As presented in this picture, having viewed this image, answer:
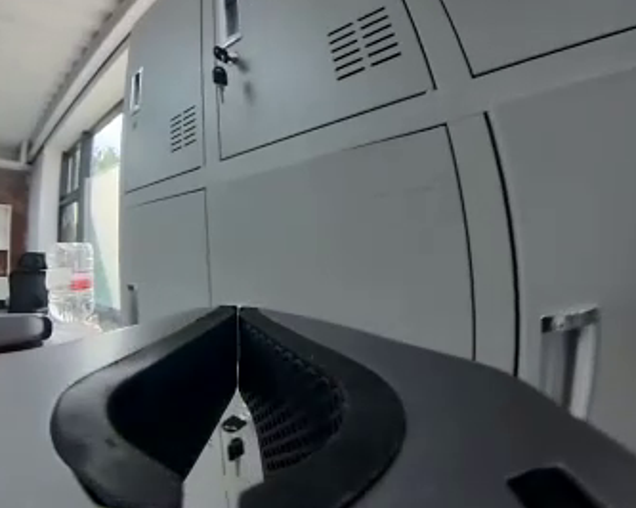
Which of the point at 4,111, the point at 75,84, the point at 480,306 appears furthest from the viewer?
the point at 4,111

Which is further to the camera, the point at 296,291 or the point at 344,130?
the point at 296,291

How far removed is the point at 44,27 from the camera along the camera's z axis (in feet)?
3.31

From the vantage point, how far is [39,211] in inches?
100.21

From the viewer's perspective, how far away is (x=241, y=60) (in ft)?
1.01

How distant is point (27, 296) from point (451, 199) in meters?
3.15

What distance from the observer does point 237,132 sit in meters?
0.32

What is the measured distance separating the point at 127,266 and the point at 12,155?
4.72 metres

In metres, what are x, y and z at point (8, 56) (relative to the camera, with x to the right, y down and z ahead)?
(-2.463, -1.439, 1.089)

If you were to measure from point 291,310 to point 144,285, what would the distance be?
0.30m

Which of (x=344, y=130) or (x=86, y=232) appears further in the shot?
(x=86, y=232)

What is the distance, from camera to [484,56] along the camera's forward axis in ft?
0.63

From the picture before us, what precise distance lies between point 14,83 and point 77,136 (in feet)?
3.17

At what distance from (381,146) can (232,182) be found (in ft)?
0.60

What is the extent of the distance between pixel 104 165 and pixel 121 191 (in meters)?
2.38

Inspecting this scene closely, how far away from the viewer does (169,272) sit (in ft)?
1.35

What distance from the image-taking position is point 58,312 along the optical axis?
118.1 cm

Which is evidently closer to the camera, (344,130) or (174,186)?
(344,130)

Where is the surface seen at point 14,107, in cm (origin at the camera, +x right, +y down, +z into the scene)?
(-331.5, -139.7, 177.9)

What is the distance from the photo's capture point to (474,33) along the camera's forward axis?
7.46 inches

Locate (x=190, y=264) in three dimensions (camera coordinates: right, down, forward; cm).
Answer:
(-17.4, 2.1, 38.2)

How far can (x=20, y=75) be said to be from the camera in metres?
1.35

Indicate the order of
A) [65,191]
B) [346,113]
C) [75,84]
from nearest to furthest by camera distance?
[346,113] < [75,84] < [65,191]
